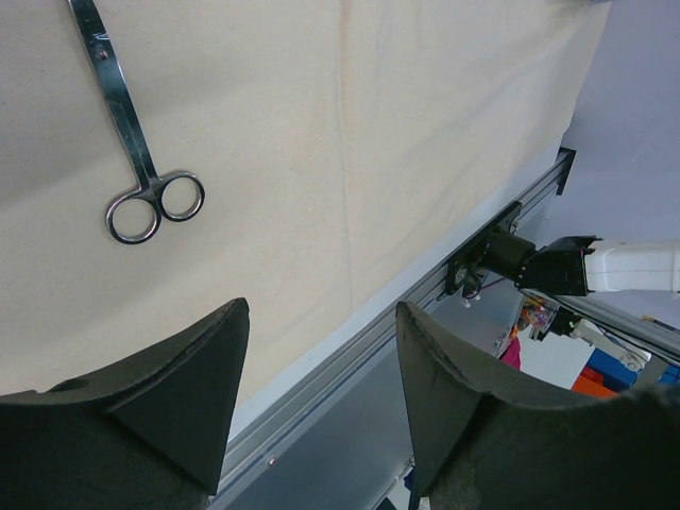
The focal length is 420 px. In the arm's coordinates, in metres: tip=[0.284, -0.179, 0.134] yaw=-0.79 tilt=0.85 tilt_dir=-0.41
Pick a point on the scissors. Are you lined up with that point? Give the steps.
Scissors: pixel (152, 185)
Going straight down, the gripper lands at: (165, 203)
Error right in the image ≈ -0.005 m
Error up in the image ≈ 0.012 m
Image right, in the arm's axes = (cos(yaw), sin(yaw)) = (cos(-0.79), sin(-0.79)) = (0.704, -0.710)
Image up, in the arm's axes = (-sin(yaw), cos(yaw)) = (0.710, 0.704)
Move = error right · image right + error up · image up = -0.005 · (0.704, -0.710) + 0.012 · (0.710, 0.704) = (0.005, 0.012) m
Goal = tip + move = (0.284, -0.179) + (0.005, 0.012) = (0.289, -0.167) m
Length of the move = √(0.005² + 0.012²) = 0.013 m
Lined up (within 0.02 m)? 0.013 < 0.02, so yes
